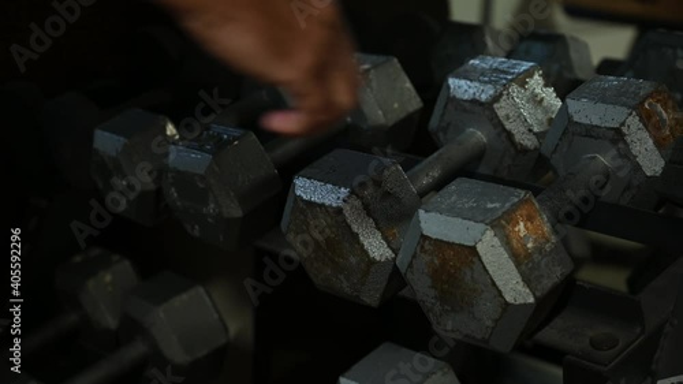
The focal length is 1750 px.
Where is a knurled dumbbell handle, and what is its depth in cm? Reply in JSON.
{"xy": [447, 161], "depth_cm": 182.6}
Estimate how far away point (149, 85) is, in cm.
225.9
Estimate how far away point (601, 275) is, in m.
2.327
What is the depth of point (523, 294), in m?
1.588
